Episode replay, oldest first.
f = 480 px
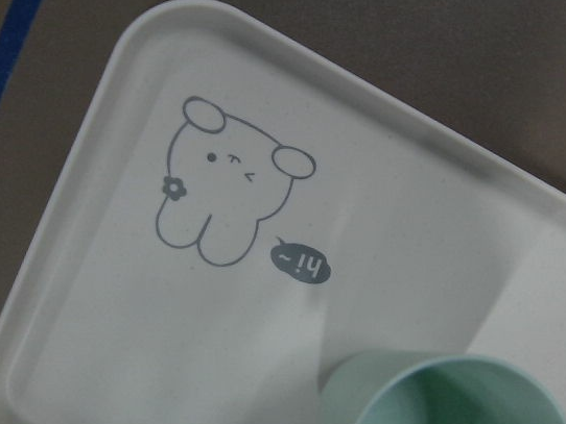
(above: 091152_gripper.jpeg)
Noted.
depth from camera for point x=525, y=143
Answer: 8.1 in
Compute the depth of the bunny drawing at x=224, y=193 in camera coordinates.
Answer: 8.2 in
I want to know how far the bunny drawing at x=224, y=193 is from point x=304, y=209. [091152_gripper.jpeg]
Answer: 1.4 in
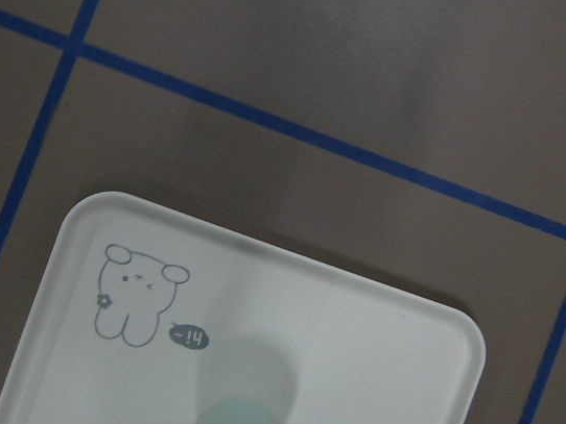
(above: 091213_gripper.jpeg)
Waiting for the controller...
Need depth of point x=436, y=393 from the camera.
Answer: 13.8 in
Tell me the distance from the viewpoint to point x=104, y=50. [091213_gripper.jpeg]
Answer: 13.2 in
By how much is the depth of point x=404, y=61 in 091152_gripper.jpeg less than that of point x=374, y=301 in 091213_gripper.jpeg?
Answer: 5.8 in
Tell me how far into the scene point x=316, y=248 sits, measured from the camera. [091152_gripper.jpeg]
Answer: 8.4 in
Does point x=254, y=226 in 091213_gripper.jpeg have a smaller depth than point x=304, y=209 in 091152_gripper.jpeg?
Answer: no
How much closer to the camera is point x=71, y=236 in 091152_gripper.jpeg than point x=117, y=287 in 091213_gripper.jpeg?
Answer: 5.1 in
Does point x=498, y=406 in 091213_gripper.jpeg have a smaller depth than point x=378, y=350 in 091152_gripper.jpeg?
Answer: no
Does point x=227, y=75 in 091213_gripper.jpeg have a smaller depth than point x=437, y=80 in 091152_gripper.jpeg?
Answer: no
